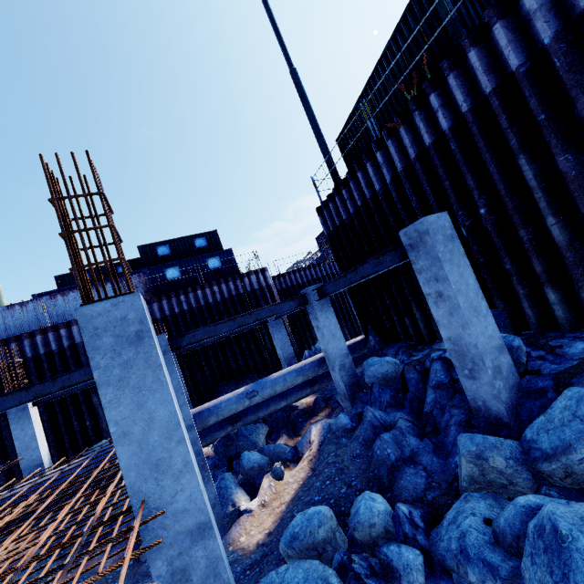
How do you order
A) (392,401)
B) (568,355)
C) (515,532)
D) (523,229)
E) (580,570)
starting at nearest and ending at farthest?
(580,570), (515,532), (568,355), (523,229), (392,401)

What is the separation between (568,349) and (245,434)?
929 cm

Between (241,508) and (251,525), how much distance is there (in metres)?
0.86

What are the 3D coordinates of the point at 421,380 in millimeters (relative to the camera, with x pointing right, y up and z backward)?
(3204, -2208, -7246)

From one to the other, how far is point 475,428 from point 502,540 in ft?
7.03

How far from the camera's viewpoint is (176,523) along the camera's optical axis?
2.83 meters

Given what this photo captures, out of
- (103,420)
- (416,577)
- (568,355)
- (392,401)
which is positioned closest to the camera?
(416,577)

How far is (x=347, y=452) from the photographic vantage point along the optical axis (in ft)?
21.4

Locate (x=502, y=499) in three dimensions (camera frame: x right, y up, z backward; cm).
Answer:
(269, -265, -373)

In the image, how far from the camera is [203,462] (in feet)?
24.2

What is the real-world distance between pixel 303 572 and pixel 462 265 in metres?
4.98

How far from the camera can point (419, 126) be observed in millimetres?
7094

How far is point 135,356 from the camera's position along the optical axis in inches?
119

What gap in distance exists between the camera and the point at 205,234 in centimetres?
2380

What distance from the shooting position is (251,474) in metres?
8.70

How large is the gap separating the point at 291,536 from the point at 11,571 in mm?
3231

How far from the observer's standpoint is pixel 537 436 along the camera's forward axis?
377 centimetres

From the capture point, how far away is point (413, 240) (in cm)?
519

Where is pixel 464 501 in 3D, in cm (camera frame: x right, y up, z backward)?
(225, -274, -383)

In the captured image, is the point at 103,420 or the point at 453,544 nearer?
the point at 453,544

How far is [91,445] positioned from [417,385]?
1573 cm

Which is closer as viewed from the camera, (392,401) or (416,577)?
(416,577)
